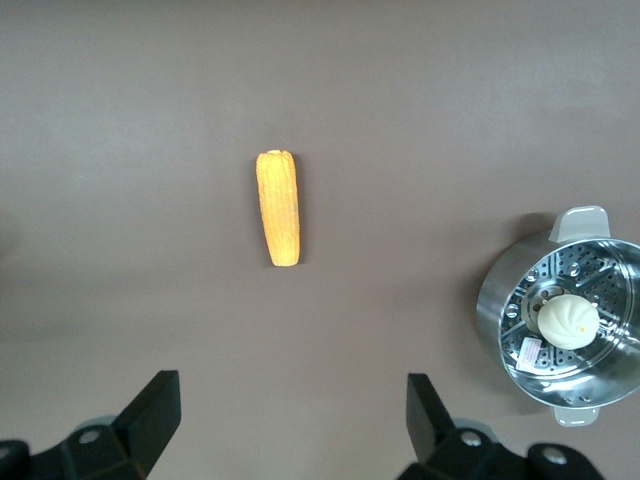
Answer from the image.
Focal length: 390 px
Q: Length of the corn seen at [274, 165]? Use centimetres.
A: 15.3cm
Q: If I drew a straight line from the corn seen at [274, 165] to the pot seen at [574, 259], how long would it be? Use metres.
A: 0.452m
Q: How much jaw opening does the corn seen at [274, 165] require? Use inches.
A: 1.8in
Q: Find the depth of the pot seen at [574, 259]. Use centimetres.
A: 56.2cm
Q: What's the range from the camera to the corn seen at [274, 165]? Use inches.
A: 19.2in
